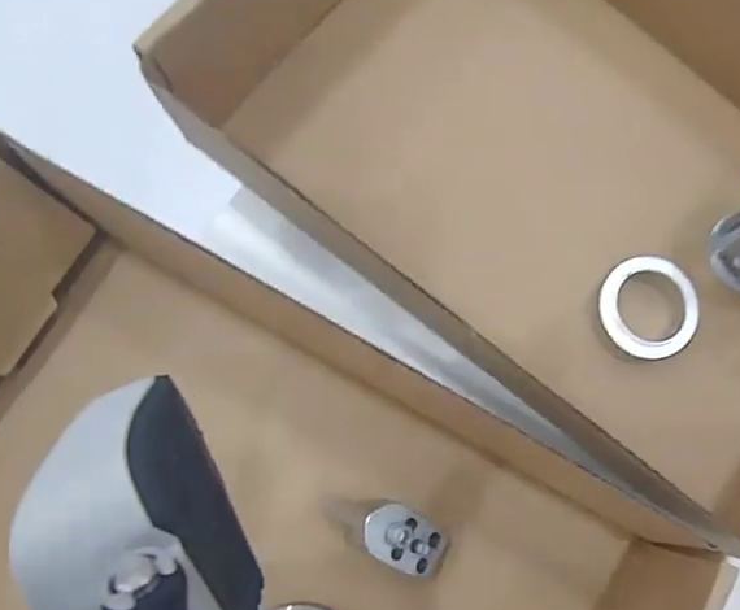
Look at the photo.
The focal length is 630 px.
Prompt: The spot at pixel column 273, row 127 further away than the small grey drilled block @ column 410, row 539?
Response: yes

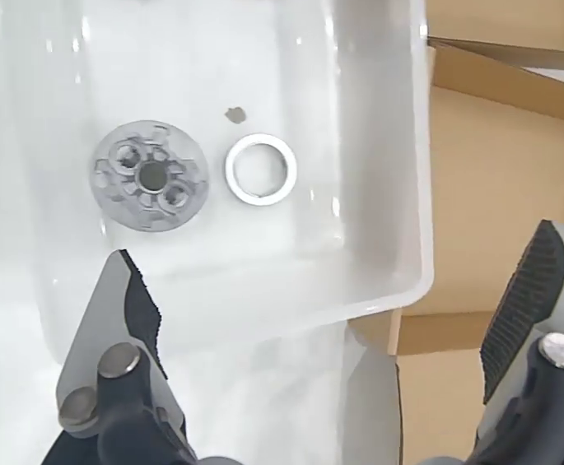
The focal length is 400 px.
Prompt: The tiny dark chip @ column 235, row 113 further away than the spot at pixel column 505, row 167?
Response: no

